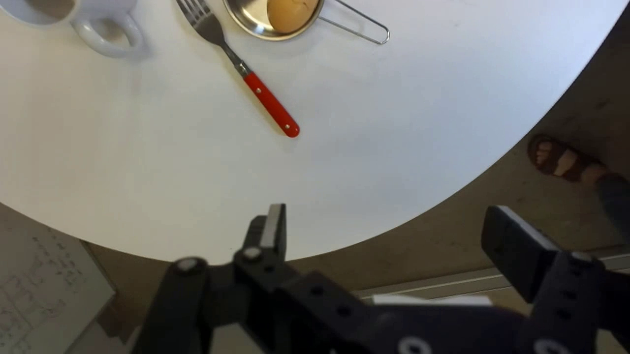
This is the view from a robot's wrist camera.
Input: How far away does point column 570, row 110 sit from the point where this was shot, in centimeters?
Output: 121.0
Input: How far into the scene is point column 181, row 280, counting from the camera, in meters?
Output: 0.099
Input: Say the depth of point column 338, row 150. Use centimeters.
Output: 43.0
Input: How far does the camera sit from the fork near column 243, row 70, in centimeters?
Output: 39.2
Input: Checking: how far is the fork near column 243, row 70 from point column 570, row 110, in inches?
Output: 48.9
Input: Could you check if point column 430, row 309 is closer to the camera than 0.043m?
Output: no
